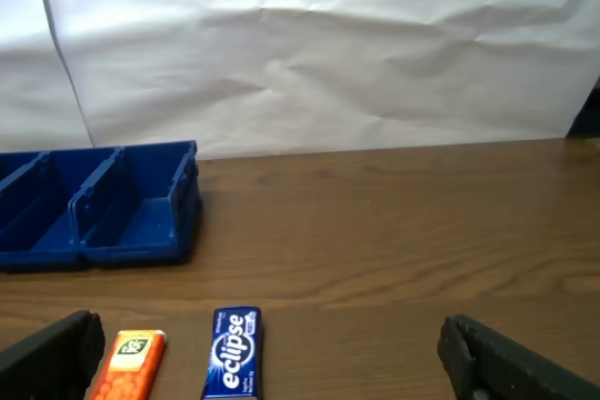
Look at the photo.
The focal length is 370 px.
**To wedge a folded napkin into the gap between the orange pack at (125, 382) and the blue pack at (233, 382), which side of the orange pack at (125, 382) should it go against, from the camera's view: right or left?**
right

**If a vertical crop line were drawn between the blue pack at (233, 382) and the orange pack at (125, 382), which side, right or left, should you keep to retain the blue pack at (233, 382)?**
right

